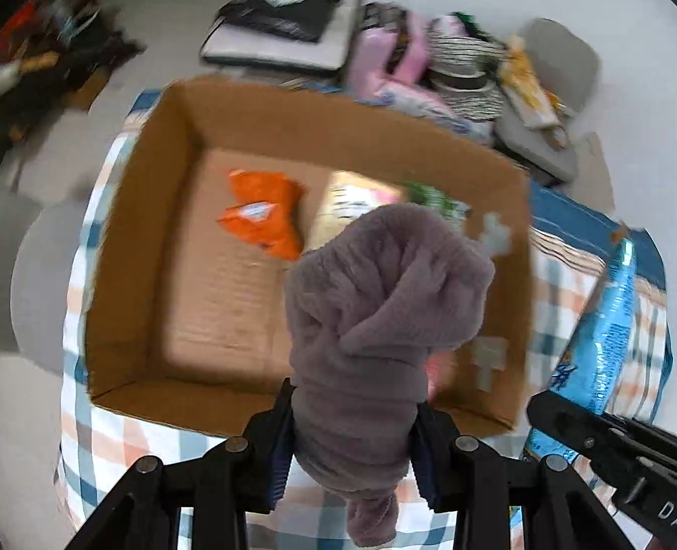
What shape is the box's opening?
The box's opening is roughly rectangular.
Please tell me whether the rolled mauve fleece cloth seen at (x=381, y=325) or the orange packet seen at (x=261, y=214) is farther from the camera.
The orange packet is more distant.
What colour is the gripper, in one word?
Black
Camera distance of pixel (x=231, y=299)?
About 26.6 centimeters from the camera.
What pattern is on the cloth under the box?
A checked plaid pattern
